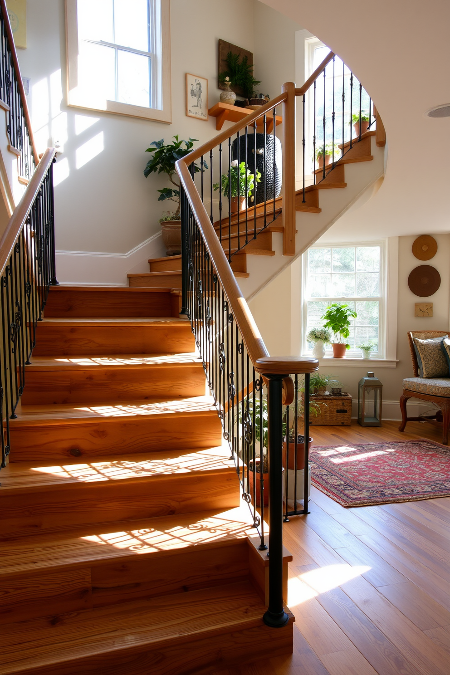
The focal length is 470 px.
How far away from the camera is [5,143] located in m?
3.06

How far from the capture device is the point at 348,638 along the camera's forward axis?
1.83 metres

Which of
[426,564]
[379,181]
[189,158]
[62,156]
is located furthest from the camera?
[62,156]

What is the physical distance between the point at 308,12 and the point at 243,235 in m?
1.92

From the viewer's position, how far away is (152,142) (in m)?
4.87

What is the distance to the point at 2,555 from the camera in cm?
171

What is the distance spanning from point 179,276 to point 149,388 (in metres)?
1.39

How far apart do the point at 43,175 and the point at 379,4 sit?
209 centimetres

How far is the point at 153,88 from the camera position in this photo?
16.6ft

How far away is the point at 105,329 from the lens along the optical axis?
2.91 meters

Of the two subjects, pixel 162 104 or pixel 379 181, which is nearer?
pixel 379 181

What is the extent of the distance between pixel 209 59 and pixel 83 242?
8.61ft

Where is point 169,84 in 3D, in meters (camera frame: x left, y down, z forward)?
(0.60, -2.73, 5.02)

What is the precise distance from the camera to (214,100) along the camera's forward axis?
5367mm

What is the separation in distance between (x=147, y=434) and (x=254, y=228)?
1839 mm

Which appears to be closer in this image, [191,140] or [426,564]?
[426,564]

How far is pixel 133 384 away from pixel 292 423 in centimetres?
260

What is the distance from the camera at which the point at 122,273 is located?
4844 mm

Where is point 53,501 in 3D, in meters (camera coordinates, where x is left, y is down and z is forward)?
(0.70, 0.67, 1.89)

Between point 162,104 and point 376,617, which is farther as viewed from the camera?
point 162,104

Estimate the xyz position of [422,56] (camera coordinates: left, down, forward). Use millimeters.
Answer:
(-881, -1253, 2078)

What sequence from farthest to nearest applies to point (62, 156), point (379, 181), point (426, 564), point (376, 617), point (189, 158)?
point (62, 156)
point (379, 181)
point (189, 158)
point (426, 564)
point (376, 617)

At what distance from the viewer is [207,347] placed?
2.81 metres
